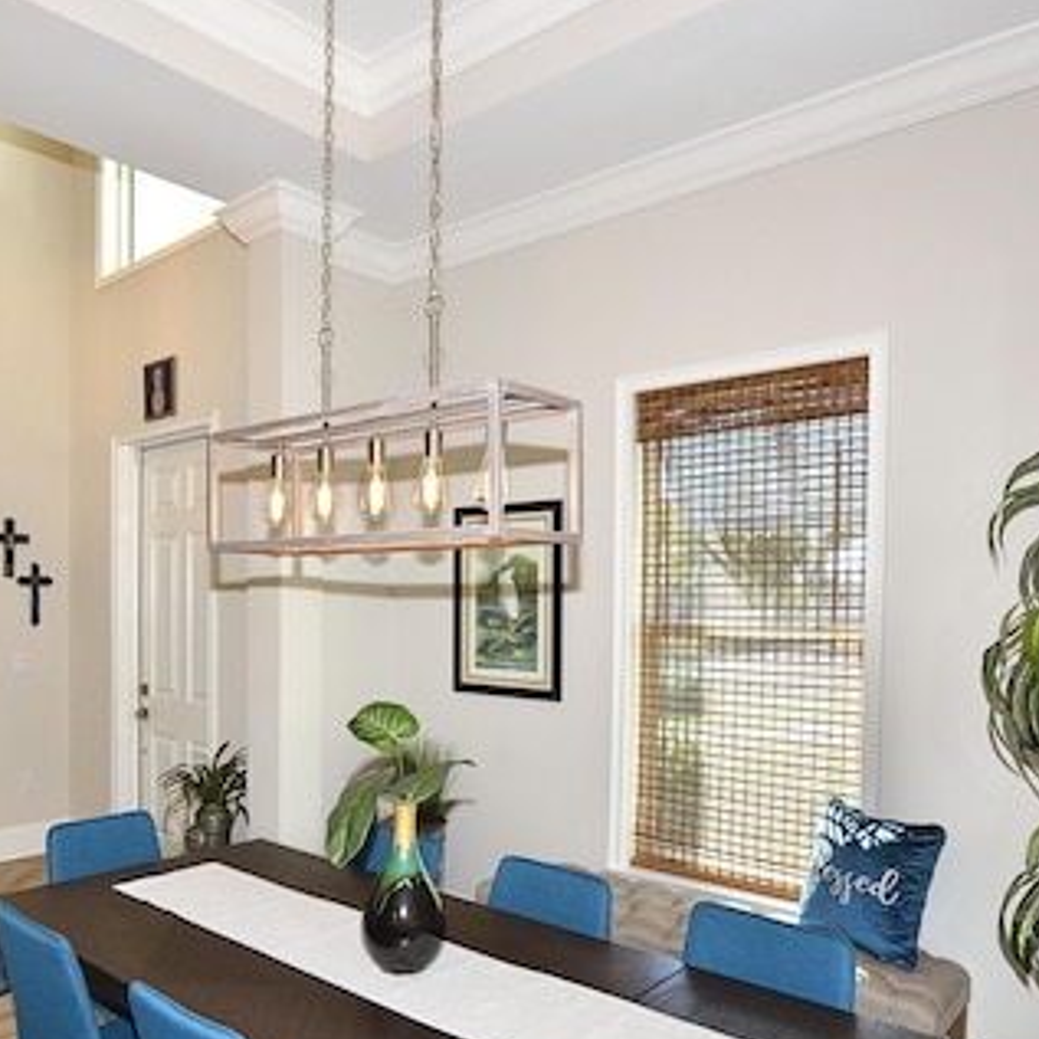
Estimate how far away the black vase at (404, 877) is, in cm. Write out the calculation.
Edge pixels: (404, 802), (403, 974)
True span ≈ 35.2 cm
Apparent span = √((404 - 403)² + (974 - 802)²) = 172 px
Focal length ≈ 950 px
Distance from the camera = focal length × true span / apparent span = 950 × 35.2 / 172 = 194.4 cm
